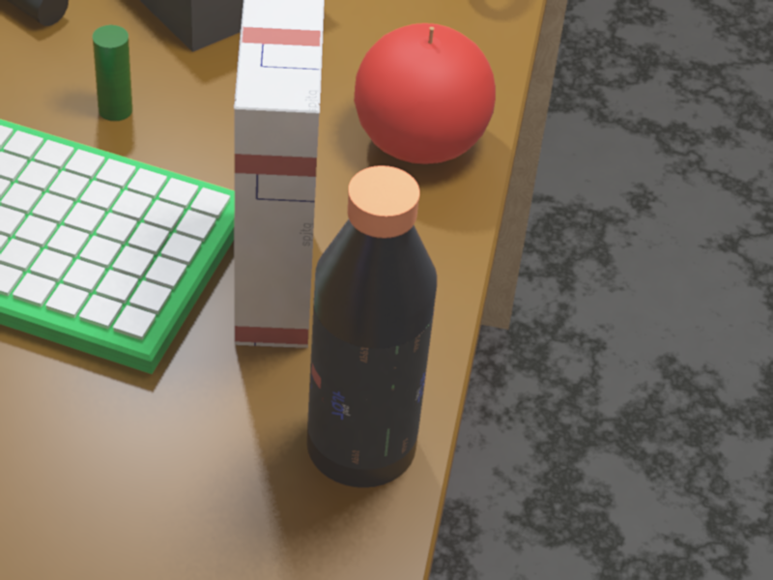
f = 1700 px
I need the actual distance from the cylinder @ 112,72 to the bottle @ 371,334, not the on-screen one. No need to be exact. 0.30 metres
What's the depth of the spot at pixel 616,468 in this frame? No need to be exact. 1.88 metres
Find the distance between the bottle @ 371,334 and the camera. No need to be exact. 0.75 metres
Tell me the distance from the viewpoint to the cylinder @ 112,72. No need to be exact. 0.97 metres
